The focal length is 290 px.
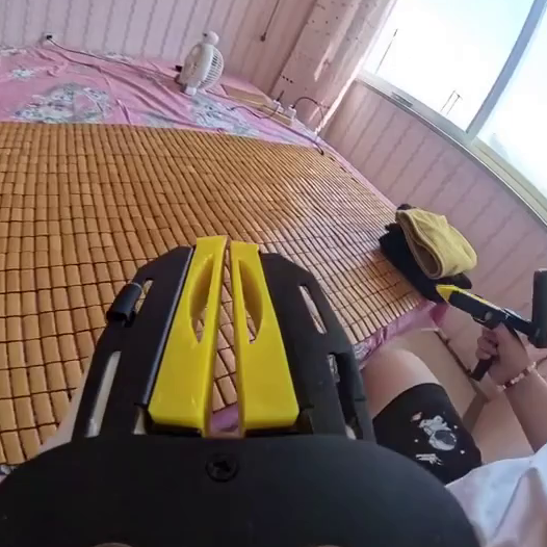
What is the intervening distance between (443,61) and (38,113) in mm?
2038

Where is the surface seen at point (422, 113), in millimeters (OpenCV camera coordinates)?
(915, -900, 1457)

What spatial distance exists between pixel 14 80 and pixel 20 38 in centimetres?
74.2

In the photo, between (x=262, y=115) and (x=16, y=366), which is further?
(x=262, y=115)

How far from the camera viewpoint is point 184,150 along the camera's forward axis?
0.742 meters

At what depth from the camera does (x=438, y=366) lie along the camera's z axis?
56.63 inches

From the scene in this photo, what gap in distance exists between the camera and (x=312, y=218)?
780 mm

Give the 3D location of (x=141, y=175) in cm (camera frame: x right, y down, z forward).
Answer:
(-29.7, -22.0, 59.3)

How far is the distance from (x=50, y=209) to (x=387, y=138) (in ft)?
5.713

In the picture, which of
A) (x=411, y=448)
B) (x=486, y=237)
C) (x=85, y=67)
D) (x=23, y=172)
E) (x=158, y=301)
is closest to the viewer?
(x=158, y=301)

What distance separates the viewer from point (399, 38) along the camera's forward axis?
1434 mm

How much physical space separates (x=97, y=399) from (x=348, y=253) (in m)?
0.727

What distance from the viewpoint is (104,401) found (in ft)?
0.199

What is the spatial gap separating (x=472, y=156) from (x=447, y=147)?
0.148m

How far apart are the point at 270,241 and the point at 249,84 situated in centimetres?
154.1

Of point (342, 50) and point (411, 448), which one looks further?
point (342, 50)

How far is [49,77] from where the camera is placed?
0.737m

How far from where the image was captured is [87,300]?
357 millimetres

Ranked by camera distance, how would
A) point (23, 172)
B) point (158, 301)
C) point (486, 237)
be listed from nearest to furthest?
point (158, 301), point (23, 172), point (486, 237)

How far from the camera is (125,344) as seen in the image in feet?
0.238

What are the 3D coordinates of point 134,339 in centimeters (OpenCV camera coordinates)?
(-3.8, 1.9, 7.4)

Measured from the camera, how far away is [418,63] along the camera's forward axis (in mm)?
1423

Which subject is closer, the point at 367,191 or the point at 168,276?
the point at 168,276
